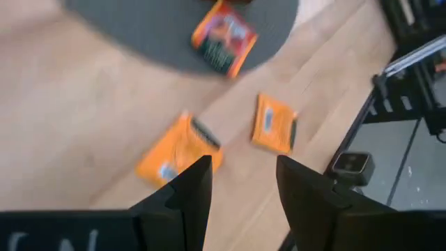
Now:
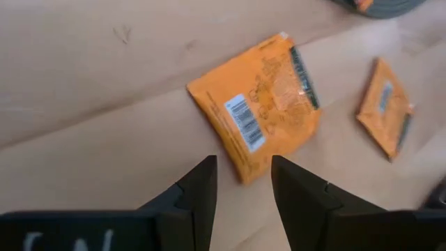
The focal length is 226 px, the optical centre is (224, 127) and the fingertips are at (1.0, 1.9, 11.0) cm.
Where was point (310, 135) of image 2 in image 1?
[219, 167]
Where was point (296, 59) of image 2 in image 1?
[196, 125]
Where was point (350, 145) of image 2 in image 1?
[253, 159]
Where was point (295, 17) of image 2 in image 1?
[191, 97]
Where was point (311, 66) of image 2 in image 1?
[211, 123]
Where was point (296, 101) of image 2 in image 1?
[201, 151]
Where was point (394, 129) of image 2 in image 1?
[285, 135]
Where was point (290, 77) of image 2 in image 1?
[194, 139]
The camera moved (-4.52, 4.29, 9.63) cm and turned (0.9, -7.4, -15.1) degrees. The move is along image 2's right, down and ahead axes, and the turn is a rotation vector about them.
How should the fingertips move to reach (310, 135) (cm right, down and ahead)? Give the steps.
In image 1: (219, 167)
Lens distortion: small
With the camera's turn undone = (219, 167) rotated by (-0.9, 7.4, 15.1) degrees = (237, 172)
Parallax in x = 237 − 310 = -73 px
Pixels from centre = 237 − 224 = 13 px
Depth = (focal length × move right − pixels from centre × move ahead) / parallax = (226 × (-4.52) − 13 × 9.63) / (-73) = (-1021.52 − 125.19) / (-73) = -1146.71 / (-73) = 15.7 cm
Right of the camera = (x − centre x) × depth / focal length = (310 − 224) × 15.7 / 226 = 6.0 cm
Down from the camera = (y − centre y) × depth / focal length = (135 − 127) × 15.7 / 226 = 0.6 cm
From the fingertips = (right, down, depth) − fingertips = (6.0, 0.6, 15.7) − (1.0, 1.9, 11.0) = (5.0, -1.3, 4.7) cm
Would the fingertips close on that exact spot? no
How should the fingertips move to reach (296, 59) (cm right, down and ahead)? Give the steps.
In image 1: (196, 125)
Lens distortion: small
With the camera's turn undone = (196, 125) rotated by (-0.9, 7.4, 15.1) degrees = (226, 125)
Parallax in x = 226 − 296 = -70 px
Pixels from centre = 226 − 224 = 2 px
Depth = (focal length × move right − pixels from centre × move ahead) / parallax = (226 × (-4.52) − 2 × 9.63) / (-70) = (-1021.52 − 19.26) / (-70) = -1040.78 / (-70) = 14.9 cm
Right of the camera = (x − centre x) × depth / focal length = (296 − 224) × 14.9 / 226 = 4.7 cm
Down from the camera = (y − centre y) × depth / focal length = (59 − 127) × 14.9 / 226 = -4.5 cm
From the fingertips = (right, down, depth) − fingertips = (4.7, -4.5, 14.9) − (1.0, 1.9, 11.0) = (3.7, -6.4, 3.9) cm
Would the fingertips close on that exact spot? no
